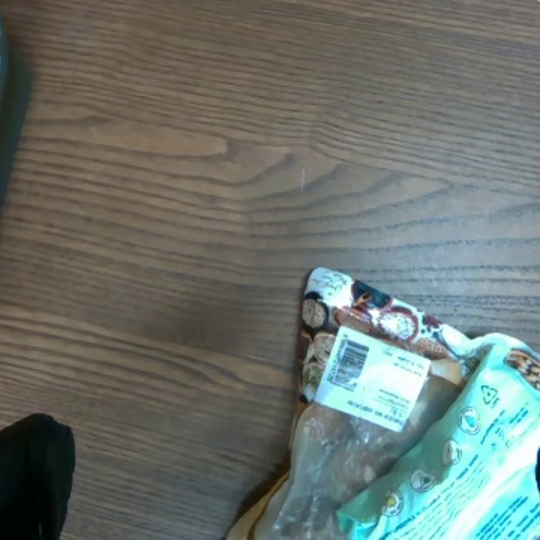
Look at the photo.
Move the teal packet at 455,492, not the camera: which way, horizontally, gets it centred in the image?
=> left
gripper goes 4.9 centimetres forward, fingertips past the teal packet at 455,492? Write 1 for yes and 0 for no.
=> 0
